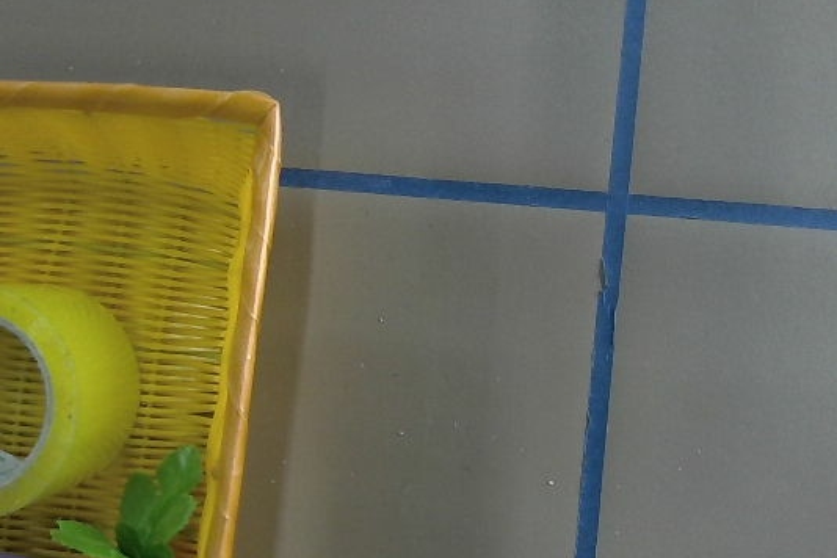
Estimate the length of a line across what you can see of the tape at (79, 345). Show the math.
Actual span ≈ 9.6 cm
Opposite edges: (69, 289), (69, 486)
Apparent span = 486 - 289 = 197 px
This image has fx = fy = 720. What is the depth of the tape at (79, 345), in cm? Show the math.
Depth = focal length × actual span / apparent span = 720 × 9.6 / 197 = 35.1 cm
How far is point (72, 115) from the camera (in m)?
0.329
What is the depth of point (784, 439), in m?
0.352
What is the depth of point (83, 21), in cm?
39.3
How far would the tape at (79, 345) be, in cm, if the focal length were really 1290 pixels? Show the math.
Depth = focal length × actual span / apparent span = 1290 × 9.6 / 197 = 62.9 cm
